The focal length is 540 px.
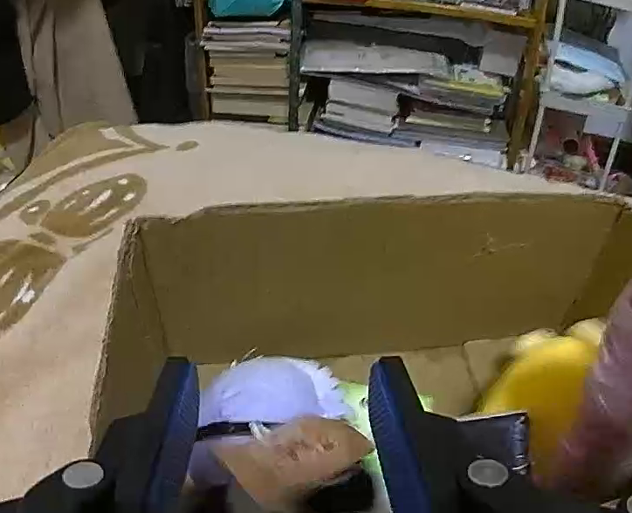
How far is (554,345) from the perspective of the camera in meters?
0.24

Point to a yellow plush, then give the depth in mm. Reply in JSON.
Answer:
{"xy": [541, 390], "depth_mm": 234}

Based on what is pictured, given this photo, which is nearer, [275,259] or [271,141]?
[275,259]

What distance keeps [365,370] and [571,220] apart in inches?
5.25

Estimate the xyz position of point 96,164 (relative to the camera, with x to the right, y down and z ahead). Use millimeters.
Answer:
(-211, -88, 483)

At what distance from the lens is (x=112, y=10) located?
95.1 centimetres

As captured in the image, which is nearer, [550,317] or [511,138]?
[550,317]

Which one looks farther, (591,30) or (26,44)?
(591,30)

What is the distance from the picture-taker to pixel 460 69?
1040 millimetres

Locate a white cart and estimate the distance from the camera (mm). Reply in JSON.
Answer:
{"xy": [598, 58], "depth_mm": 929}

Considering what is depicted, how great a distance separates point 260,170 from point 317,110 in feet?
2.23

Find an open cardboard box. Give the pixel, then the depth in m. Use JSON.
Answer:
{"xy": [362, 268], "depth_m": 0.245}

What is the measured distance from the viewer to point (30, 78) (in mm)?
904

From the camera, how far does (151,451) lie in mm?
90

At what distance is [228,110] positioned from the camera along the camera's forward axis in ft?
3.54

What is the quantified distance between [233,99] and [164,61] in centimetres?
17.8

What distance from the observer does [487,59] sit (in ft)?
3.37

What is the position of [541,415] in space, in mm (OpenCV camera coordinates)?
(106, 75, 228)

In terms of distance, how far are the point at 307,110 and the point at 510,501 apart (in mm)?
1082

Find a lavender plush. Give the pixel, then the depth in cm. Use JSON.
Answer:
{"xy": [275, 390], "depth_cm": 22.0}

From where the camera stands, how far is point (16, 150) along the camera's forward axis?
96.4 cm
